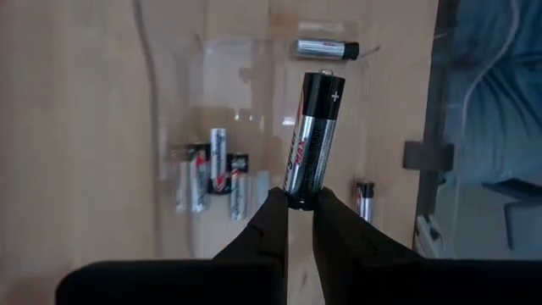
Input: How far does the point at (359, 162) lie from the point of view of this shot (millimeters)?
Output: I'd estimate 241 millimeters.
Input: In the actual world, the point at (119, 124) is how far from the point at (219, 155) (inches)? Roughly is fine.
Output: approx 3 inches
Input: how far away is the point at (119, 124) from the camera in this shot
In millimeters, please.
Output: I'd say 197 millimeters.
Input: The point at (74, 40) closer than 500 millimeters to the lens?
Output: yes
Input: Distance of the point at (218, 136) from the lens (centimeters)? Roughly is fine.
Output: Around 20 centimeters.
